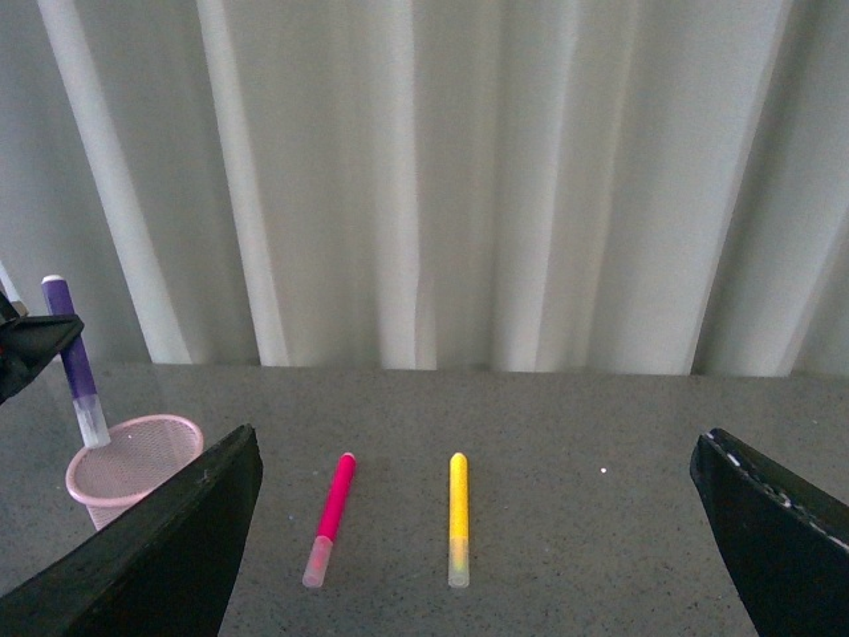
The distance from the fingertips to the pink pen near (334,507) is 15 inches.
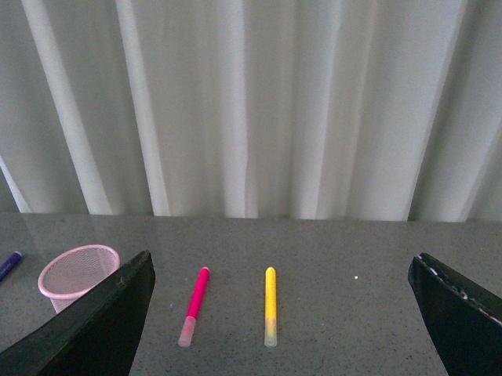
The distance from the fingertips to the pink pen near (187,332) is 14 inches.
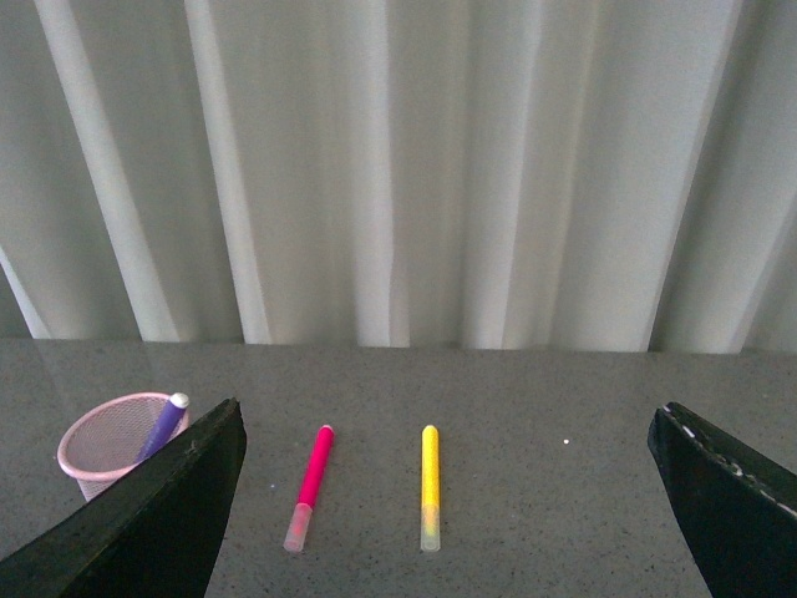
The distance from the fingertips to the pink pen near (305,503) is 14 inches.
